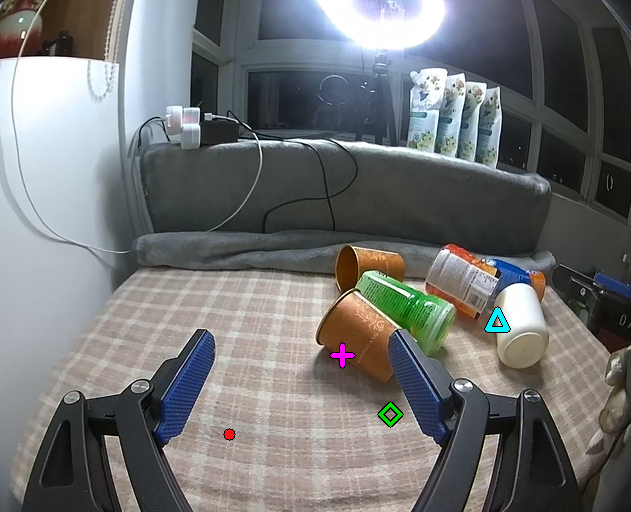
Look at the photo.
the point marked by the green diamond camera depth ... 20 cm
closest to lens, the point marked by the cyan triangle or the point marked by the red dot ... the point marked by the red dot
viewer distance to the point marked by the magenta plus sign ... 24 cm
